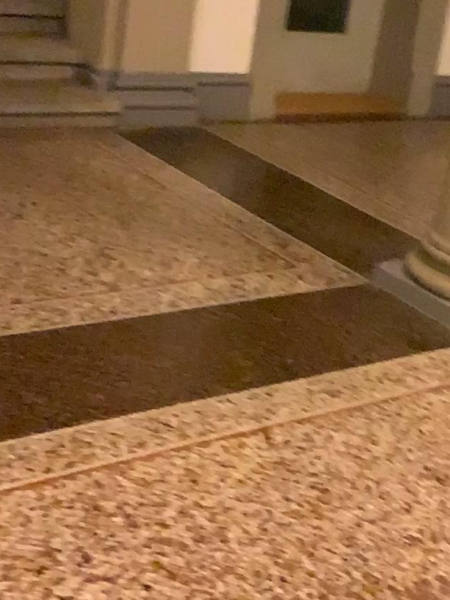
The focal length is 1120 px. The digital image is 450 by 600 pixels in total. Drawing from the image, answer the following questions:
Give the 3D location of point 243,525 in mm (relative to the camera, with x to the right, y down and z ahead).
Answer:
(42, 485, 2440)

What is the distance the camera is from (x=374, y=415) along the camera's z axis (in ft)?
9.77

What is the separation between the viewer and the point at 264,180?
4841mm

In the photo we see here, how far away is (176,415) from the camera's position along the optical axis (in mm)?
2842

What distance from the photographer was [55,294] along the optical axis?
11.2 feet

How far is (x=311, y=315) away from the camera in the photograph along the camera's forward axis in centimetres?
354

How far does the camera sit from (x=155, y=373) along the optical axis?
3037 millimetres

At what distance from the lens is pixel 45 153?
477 cm

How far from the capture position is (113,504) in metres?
2.45

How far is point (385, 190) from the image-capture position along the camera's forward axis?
16.1ft
